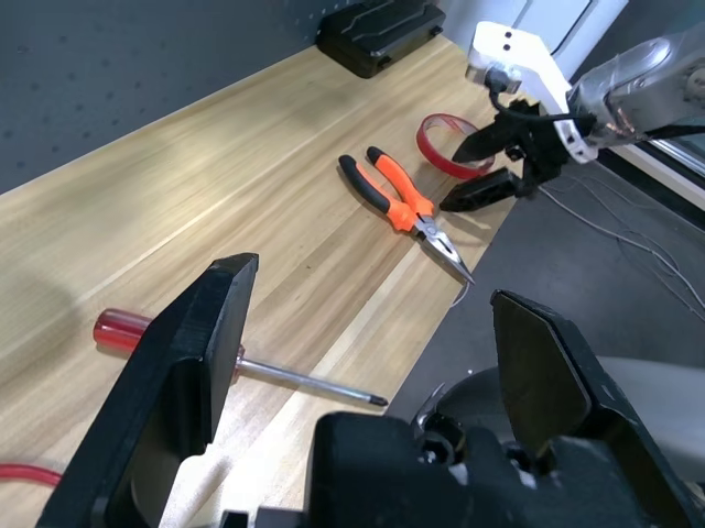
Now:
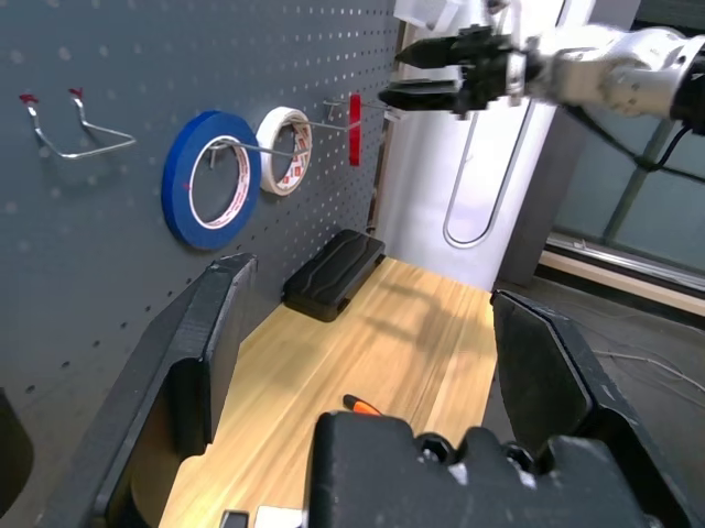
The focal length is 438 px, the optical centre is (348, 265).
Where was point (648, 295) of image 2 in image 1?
[679, 191]
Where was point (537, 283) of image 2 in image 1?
hidden
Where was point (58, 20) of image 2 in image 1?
out of view
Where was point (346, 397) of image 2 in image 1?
[370, 150]
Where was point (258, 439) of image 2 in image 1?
[268, 164]
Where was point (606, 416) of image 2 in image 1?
on the gripper
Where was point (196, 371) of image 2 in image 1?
on the gripper
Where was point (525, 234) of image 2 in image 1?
hidden
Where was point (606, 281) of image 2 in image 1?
[643, 166]
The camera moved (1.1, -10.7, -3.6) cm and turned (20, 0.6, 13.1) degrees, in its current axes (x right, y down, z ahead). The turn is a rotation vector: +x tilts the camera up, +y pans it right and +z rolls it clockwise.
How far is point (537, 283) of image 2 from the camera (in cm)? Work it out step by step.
Match in image 1: hidden, so can't triangulate
Estimated depth: about 198.5 cm
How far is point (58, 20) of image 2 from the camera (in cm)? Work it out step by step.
Match in image 1: out of view, so can't triangulate
Estimated depth: about 23.3 cm
